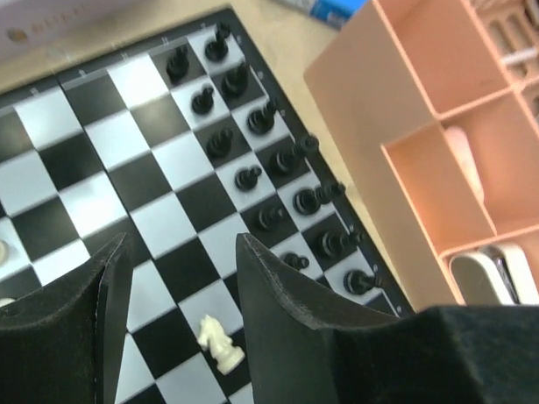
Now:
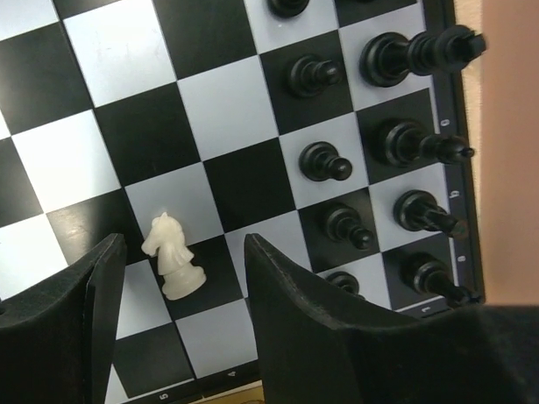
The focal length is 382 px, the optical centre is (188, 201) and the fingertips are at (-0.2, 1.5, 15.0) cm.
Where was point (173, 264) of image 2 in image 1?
[220, 346]
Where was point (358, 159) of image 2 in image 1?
[311, 257]
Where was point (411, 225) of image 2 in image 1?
[357, 291]
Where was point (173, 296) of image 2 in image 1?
[225, 371]
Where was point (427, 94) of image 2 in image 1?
[334, 213]
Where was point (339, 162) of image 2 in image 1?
[300, 259]
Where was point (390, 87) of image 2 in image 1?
[313, 214]
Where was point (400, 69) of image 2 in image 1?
[315, 204]
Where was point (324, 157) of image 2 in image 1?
[291, 258]
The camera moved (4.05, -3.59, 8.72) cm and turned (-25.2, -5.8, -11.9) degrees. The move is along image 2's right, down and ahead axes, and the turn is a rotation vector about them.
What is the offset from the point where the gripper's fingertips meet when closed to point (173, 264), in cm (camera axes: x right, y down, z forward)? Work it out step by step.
In image 1: (220, 346)
Lens distortion: small
Corrected for the turn = (220, 346) rotated by (25.2, 5.8, 11.9) degrees = (244, 180)
Parallax in y = 180 - 264 = -84 px
Pixels from centre = 180 - 201 = -21 px
Depth = (focal length * move down - pixels from centre * move ahead) / parallax = (382 * (-3.59) - (-21) * 8.72) / (-84) = (-1371.38 - (-183.12)) / (-84) = -1188.26 / (-84) = 14.1 cm
Right of the camera = (x - centre x) * depth / focal length = (173 - 188) * 14.1 / 382 = -0.6 cm
Down from the camera = (y - centre y) * depth / focal length = (264 - 201) * 14.1 / 382 = 2.3 cm
From the fingertips = (right, down, depth) - fingertips = (-0.6, 2.3, 14.1) - (-0.2, 1.5, 15.0) = (-0.4, 0.8, -0.9) cm
Between the fingers? yes
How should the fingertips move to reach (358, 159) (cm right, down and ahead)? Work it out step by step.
In image 1: (311, 257)
Lens distortion: small
Corrected for the turn = (311, 257) rotated by (25.2, 5.8, 11.9) degrees = (361, 116)
Parallax in y = 116 - 159 = -43 px
Pixels from centre = 116 - 201 = -85 px
Depth = (focal length * move down - pixels from centre * move ahead) / parallax = (382 * (-3.59) - (-85) * 8.72) / (-43) = (-1371.38 - (-741.2)) / (-43) = -630.18 / (-43) = 14.7 cm
Right of the camera = (x - centre x) * depth / focal length = (358 - 188) * 14.7 / 382 = 6.5 cm
Down from the camera = (y - centre y) * depth / focal length = (159 - 201) * 14.7 / 382 = -1.6 cm
From the fingertips = (right, down, depth) - fingertips = (6.5, -1.6, 14.7) - (-0.2, 1.5, 15.0) = (6.7, -3.1, -0.3) cm
Between the fingers? no
